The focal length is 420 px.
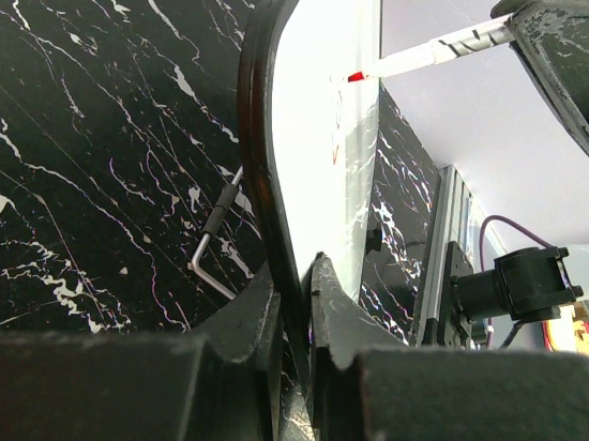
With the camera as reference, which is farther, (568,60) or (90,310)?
(90,310)

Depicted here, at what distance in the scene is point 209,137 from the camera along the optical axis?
1.127ft

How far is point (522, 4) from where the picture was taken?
0.158 metres

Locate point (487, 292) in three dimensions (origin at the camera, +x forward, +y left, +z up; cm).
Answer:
(54.5, -25.4, -9.5)

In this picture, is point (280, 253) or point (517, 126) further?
point (517, 126)

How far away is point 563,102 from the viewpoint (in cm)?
16.8

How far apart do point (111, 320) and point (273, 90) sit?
0.197 m

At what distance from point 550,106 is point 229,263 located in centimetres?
22.6

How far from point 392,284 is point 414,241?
0.109 metres

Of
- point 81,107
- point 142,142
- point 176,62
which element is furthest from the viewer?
point 176,62

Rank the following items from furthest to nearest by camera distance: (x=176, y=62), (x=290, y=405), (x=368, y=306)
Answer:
(x=368, y=306)
(x=176, y=62)
(x=290, y=405)

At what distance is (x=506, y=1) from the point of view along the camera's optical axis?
160mm

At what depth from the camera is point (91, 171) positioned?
25.8 centimetres

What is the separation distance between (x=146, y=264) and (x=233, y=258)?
0.239 feet

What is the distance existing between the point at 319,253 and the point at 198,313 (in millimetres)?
163

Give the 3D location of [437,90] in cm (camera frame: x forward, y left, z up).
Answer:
(72.0, -25.0, 22.7)

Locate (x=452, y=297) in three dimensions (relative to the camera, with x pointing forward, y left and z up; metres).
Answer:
(0.568, -0.216, -0.105)

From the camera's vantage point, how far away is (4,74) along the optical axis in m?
0.238

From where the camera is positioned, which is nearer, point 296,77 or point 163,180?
point 296,77

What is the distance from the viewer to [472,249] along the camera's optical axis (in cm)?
72.0

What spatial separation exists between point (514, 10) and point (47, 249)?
0.249m

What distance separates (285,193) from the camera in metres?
0.101

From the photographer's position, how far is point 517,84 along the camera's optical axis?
67.3 centimetres
